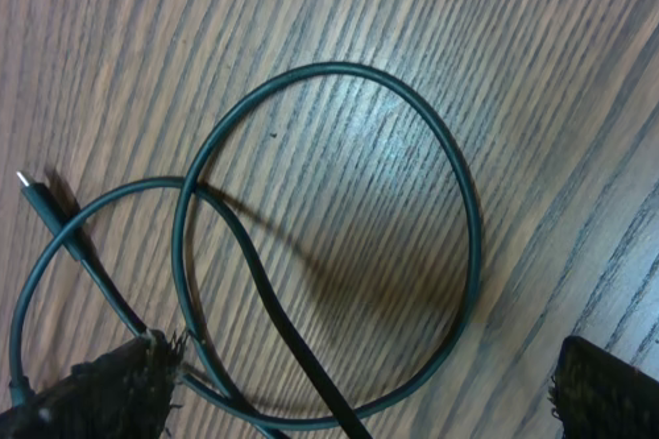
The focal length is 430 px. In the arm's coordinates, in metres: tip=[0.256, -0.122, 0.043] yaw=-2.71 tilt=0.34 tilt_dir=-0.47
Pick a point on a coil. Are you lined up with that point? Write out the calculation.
Coil: at (461, 215)
Where the gripper would land: (405, 277)
Error right in the image ≈ 0.018 m
Error up in the image ≈ 0.023 m
Image right, in the arm's axes = (cos(yaw), sin(yaw)) = (cos(-2.71), sin(-2.71)) = (-0.908, -0.418)
Image up, in the arm's axes = (-sin(yaw), cos(yaw)) = (0.418, -0.908)
Move = error right * image right + error up * image up = 0.018 * (-0.908, -0.418) + 0.023 * (0.418, -0.908) = (-0.007, -0.028) m
Target = tip + move = (0.256, -0.122) + (-0.007, -0.028) = (0.249, -0.150) m
Distance to move = sqrt((-0.007)^2 + (-0.028)^2) = 0.029 m
Lined up (within 0.02 m)? 0.029 >= 0.02, so no
